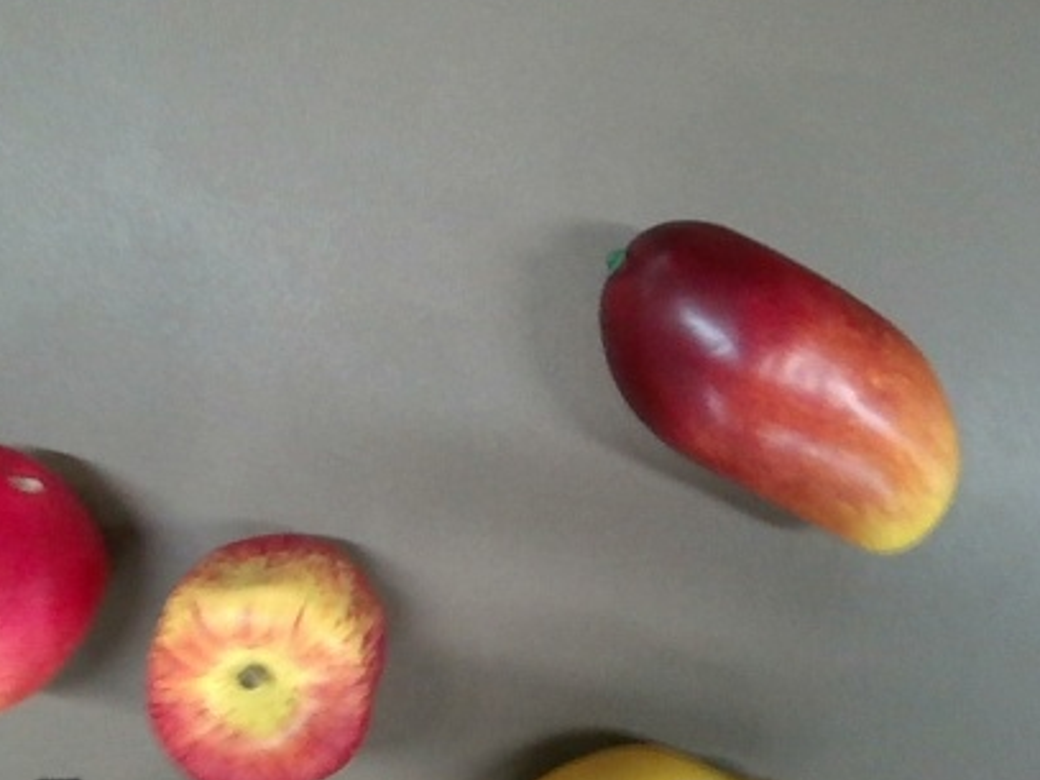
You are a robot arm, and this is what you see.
To put the streaked red-and-yellow apple on the opposite side of the red-yellow mango in the camera's view, should it be moved right or left?

right

If my eyes are on the red-yellow mango and I'm where the camera is, should I glance left or right to spot the streaked red-and-yellow apple?

left

